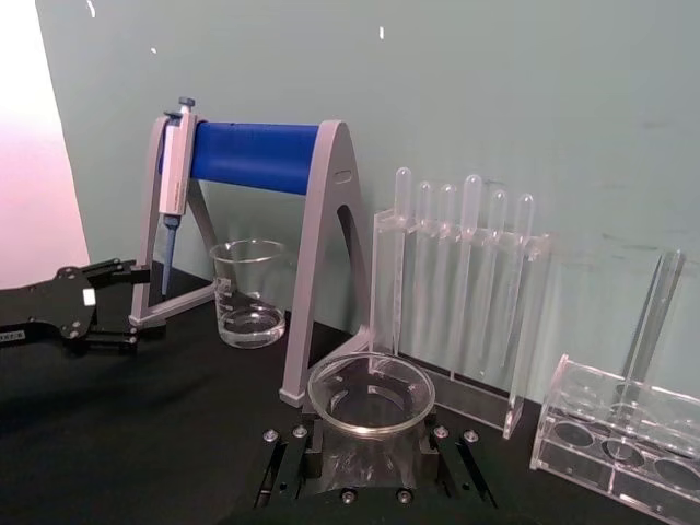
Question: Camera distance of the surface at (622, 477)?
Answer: 34.6 centimetres

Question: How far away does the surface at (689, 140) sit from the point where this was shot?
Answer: 31.8 centimetres

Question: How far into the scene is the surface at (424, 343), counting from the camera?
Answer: 50.9 centimetres

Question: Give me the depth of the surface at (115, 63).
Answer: 75.2 centimetres

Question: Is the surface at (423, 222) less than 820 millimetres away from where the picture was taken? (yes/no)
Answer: yes

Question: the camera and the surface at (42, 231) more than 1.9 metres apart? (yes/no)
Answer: no

